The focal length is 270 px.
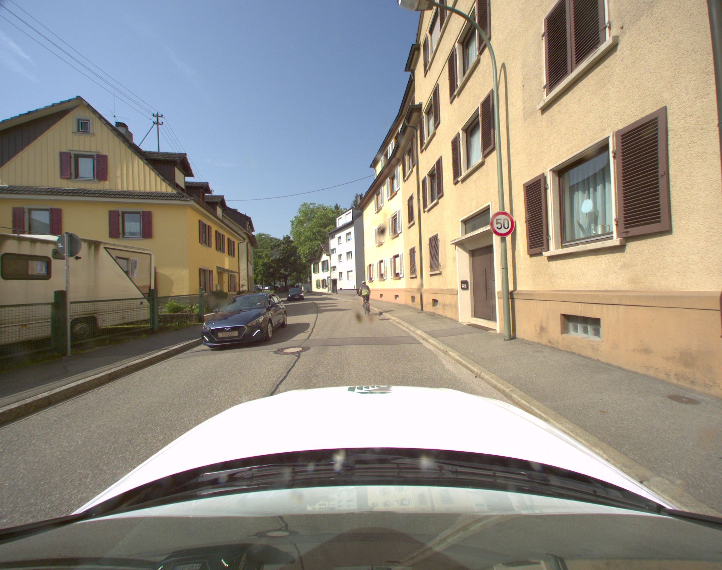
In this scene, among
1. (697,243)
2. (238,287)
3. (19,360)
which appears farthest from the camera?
(238,287)

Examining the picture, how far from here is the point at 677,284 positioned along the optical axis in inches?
129

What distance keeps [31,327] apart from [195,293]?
7416 mm

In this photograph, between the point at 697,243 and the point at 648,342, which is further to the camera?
the point at 648,342

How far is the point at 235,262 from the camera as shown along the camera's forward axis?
2229cm

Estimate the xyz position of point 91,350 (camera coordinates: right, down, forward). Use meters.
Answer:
(-7.27, 1.76, 7.15)

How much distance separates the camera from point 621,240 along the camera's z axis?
388 centimetres

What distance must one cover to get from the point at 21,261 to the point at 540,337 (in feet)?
39.8

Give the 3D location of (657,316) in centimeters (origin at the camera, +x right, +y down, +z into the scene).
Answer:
(367, 41, 340)

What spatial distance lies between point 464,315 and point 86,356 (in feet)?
34.2

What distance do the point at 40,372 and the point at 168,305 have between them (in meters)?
7.73

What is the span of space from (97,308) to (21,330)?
77.2 inches

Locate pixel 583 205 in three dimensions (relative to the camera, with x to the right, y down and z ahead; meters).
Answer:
(3.84, -1.36, 4.78)

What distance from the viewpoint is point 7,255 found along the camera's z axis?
6.40m

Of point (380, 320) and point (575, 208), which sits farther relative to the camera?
point (380, 320)

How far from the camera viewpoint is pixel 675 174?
10.6ft

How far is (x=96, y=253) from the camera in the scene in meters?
8.58

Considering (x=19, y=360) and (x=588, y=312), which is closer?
(x=588, y=312)

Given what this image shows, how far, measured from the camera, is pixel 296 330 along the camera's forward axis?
965cm

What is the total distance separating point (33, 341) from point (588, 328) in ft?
41.6

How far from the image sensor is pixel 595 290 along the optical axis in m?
4.23

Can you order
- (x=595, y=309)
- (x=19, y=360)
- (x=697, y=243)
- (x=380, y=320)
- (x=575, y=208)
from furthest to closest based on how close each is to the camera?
(x=380, y=320) > (x=19, y=360) > (x=575, y=208) > (x=595, y=309) > (x=697, y=243)

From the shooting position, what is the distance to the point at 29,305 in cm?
595
